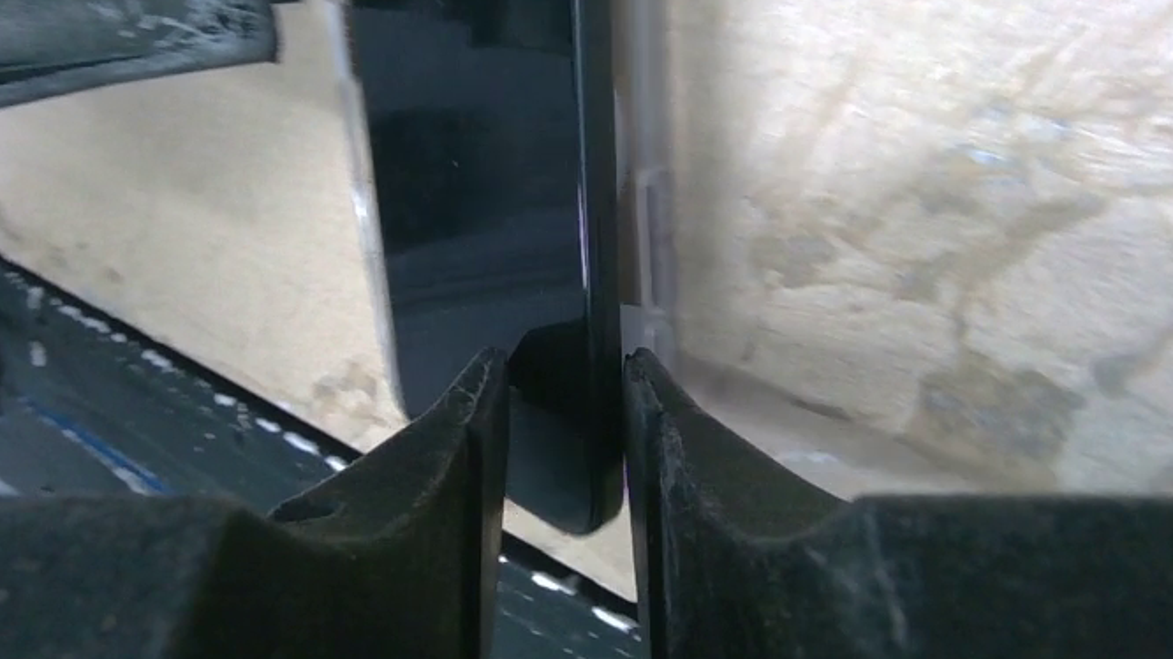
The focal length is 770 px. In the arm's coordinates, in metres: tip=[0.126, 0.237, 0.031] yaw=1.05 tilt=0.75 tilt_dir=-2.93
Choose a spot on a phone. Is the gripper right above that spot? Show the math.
Phone: at (483, 115)
Going straight down, the gripper lands at: (568, 362)
Gap right in the picture: about -0.019 m
Gap up in the picture: about 0.045 m
Picture right, in the arm's axes = (cos(yaw), sin(yaw)) = (cos(1.05), sin(1.05)) = (0.498, 0.867)
Picture up, in the arm's axes = (-sin(yaw), cos(yaw)) = (-0.867, 0.498)
Move = gap right * picture right + gap up * picture up = -0.019 * (0.498, 0.867) + 0.045 * (-0.867, 0.498) = (-0.048, 0.006) m
Target = tip + move = (0.126, 0.237) + (-0.048, 0.006) = (0.078, 0.243) m
Distance to move = sqrt((-0.048)^2 + 0.006^2) = 0.048 m
Lined up (within 0.02 m)? 0.048 >= 0.02, so no
